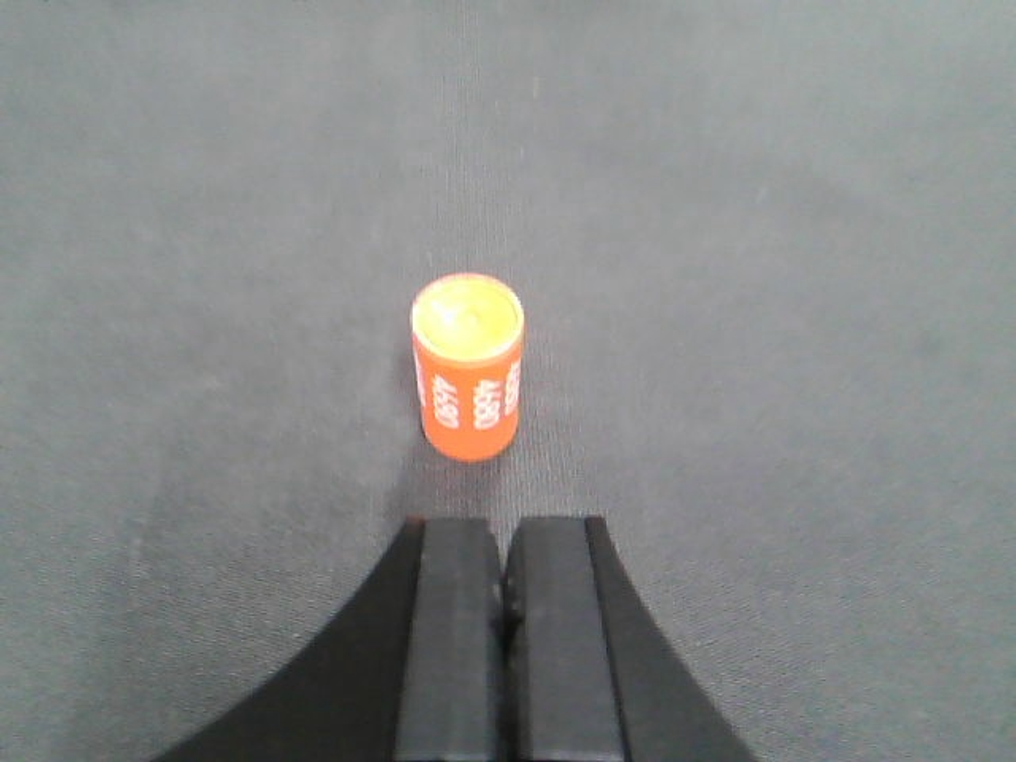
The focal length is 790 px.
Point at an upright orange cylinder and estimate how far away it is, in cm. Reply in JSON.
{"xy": [467, 365], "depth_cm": 30.3}
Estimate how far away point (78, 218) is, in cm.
46.7
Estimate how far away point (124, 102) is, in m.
0.539
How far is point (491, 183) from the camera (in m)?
0.479
